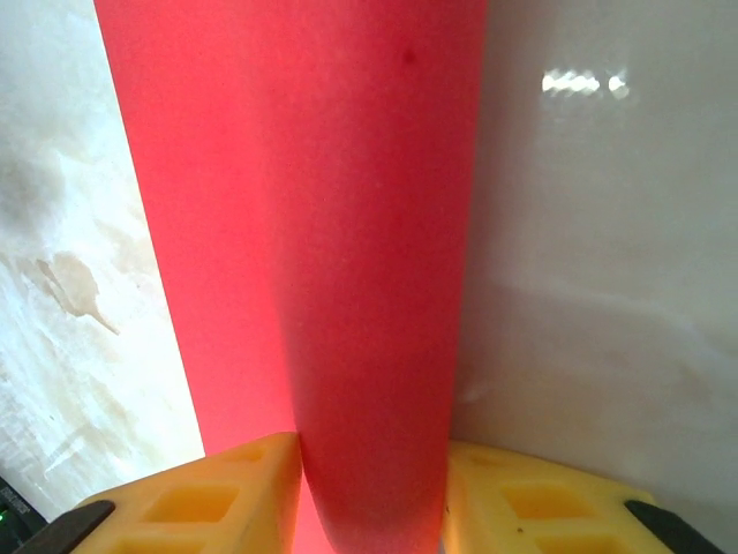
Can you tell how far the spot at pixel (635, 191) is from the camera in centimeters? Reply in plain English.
Along the camera's viewing axis, the spot at pixel (635, 191) is 5.3 centimeters out.

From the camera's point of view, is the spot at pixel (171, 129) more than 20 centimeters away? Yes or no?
No

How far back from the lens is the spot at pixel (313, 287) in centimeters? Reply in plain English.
In camera coordinates, the spot at pixel (313, 287) has a depth of 6.3 centimeters.

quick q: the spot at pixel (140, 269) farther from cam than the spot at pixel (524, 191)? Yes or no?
Yes

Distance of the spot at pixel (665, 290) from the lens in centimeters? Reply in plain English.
From the lens, the spot at pixel (665, 290) is about 5.5 centimeters away.

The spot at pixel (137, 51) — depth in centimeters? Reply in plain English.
Seen from the camera, the spot at pixel (137, 51) lies at a depth of 7.9 centimeters.

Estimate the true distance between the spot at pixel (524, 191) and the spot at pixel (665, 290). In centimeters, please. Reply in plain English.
A string stretched from the spot at pixel (524, 191) to the spot at pixel (665, 290) would measure 2.1 centimeters.

